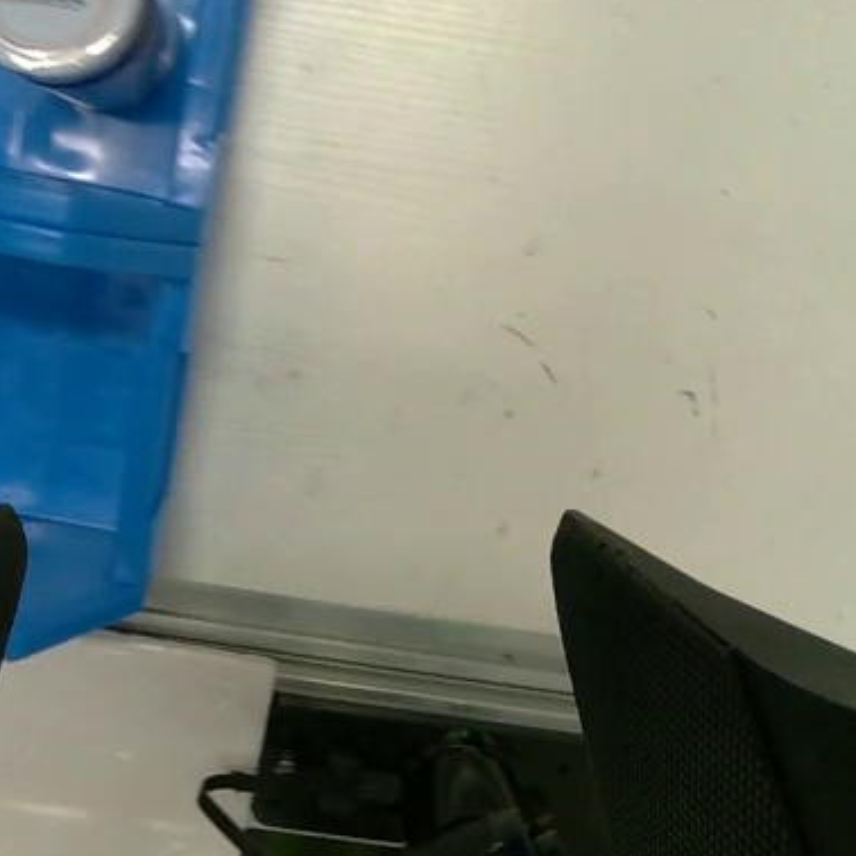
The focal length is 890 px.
Where's the metal rail seen at x=503, y=644 relative to the claw, left or right? Answer: Right, no doubt.
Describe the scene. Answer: A pale, scuffed work surface fills most of the view, with a shiny blue plastic-looking item along the left side and a round silver-topped object at the top left. A metal edge runs along the bottom of the surface, with a white panel and dark equipment beyond it. Black gripper fingers poke in from the lower right and the left edge.
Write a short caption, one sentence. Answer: A robot gripper hovers over a scuffed pale table beside a glossy blue item.
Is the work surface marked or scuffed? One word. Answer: Yes
